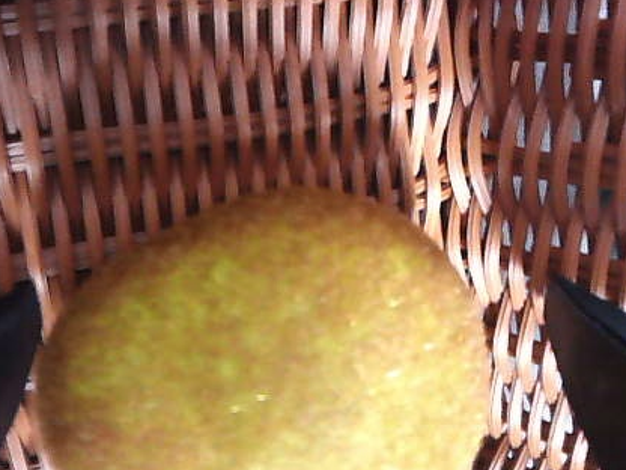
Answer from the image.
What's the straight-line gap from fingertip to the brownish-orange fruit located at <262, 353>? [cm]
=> roughly 2.4 cm
